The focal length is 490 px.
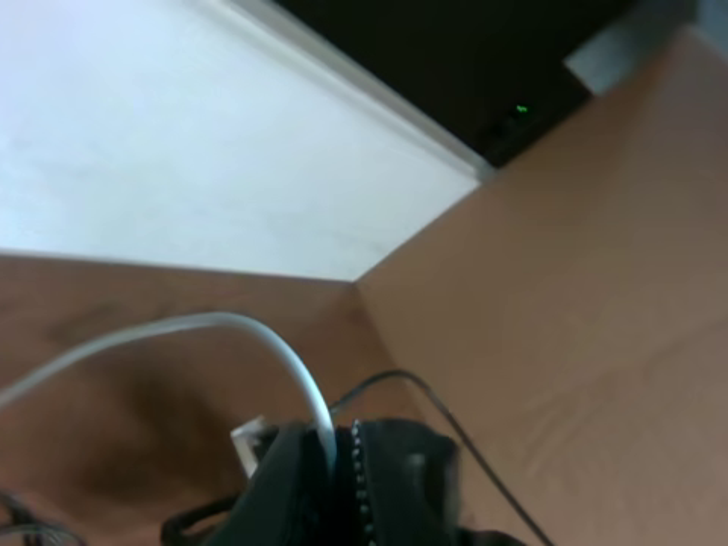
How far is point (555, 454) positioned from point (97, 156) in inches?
34.05

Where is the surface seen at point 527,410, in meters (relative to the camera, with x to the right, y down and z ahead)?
(0.299, 0.254, 0.931)

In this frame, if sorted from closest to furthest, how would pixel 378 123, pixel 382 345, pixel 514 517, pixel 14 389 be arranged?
1. pixel 14 389
2. pixel 378 123
3. pixel 514 517
4. pixel 382 345

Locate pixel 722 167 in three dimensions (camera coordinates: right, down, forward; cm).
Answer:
(54.8, -16.2, 78.6)

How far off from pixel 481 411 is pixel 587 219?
409 millimetres

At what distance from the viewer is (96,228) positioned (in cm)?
57.0

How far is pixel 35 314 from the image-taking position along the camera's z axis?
0.515 metres

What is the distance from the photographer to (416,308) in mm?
1057

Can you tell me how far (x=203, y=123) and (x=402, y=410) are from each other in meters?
0.691

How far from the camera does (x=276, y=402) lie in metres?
0.731

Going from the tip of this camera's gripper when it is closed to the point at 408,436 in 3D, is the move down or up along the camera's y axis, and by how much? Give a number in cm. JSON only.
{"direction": "down", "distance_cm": 8.2}

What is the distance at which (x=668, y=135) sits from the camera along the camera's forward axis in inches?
32.46

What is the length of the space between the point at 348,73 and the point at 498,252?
0.506 metres

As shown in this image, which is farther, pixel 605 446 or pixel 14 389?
pixel 605 446

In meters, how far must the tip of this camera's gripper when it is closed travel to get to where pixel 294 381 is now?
0.718

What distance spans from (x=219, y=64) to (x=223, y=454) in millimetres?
451

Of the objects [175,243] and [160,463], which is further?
[175,243]

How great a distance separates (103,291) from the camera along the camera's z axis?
60.3cm

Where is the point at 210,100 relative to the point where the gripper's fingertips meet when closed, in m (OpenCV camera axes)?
(-0.150, -0.209, 0.396)

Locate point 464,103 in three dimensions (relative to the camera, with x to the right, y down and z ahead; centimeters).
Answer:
(17.0, -28.9, 85.4)

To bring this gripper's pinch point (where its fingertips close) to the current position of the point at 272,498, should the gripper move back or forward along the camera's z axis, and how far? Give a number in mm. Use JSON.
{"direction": "back", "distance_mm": 31}

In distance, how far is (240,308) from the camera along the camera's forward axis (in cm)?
79.1

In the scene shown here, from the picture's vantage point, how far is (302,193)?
72.4 centimetres

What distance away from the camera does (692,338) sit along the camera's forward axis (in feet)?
2.629

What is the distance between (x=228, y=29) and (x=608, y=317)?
2.450ft

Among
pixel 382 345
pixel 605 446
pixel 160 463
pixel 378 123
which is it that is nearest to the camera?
pixel 160 463

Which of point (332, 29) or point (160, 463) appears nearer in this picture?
point (160, 463)
